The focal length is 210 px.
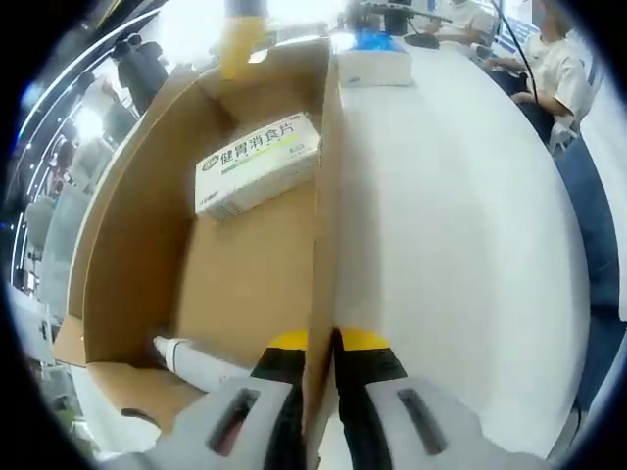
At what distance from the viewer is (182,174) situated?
162 millimetres

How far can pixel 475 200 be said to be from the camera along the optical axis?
0.142m

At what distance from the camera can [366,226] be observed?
0.150 metres

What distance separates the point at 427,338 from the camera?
114 mm

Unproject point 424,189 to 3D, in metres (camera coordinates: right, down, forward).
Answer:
(0.083, -0.041, 0.154)

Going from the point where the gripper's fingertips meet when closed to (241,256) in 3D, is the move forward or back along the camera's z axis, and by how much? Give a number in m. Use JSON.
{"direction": "forward", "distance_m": 0.029}

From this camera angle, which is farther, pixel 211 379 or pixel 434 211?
pixel 434 211

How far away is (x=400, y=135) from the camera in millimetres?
180

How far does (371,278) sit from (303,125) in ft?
0.444

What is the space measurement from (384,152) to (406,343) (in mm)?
159

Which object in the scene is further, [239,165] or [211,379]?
[239,165]

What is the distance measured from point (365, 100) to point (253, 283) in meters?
0.238

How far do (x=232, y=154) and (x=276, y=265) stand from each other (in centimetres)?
10.5

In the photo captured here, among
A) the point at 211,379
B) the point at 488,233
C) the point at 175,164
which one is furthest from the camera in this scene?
the point at 175,164

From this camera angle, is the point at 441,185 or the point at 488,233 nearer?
the point at 488,233

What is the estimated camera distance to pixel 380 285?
0.436 feet

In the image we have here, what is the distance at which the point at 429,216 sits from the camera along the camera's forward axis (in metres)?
0.144

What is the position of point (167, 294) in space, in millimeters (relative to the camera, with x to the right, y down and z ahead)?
(-139, 49, 141)

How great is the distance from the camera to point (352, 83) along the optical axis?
8.88 inches

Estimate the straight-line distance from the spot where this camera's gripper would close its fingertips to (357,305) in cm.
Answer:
2.6

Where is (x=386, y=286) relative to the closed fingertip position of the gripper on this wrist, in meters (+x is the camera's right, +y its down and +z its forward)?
(0.045, -0.018, 0.008)

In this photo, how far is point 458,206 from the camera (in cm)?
14.3

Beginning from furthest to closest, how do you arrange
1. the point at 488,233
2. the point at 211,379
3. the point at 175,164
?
the point at 175,164 > the point at 488,233 > the point at 211,379

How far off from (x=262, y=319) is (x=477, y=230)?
17.7 centimetres

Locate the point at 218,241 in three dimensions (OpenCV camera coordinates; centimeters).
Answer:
(-9.0, 0.2, 16.2)

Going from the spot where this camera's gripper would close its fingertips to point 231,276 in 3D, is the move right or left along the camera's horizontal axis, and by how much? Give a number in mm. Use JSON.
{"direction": "left", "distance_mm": 69}

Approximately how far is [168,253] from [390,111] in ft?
0.894
